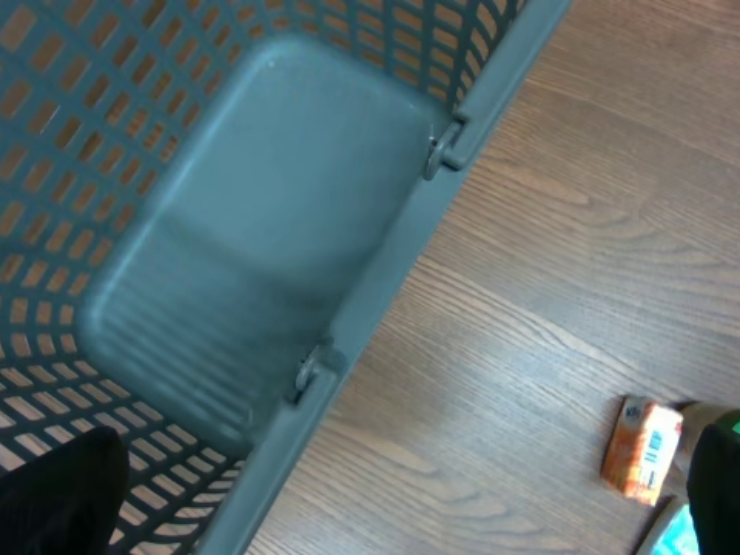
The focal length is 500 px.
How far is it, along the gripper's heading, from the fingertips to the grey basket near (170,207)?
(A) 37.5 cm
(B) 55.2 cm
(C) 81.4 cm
(A) 37.5 cm

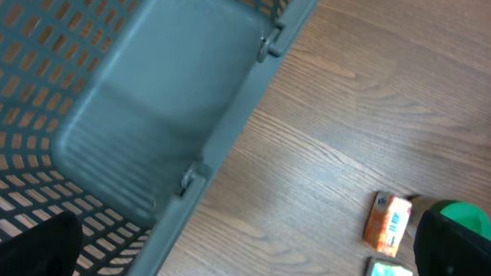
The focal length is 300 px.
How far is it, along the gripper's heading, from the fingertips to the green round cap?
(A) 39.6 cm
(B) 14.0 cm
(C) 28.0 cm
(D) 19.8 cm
(D) 19.8 cm

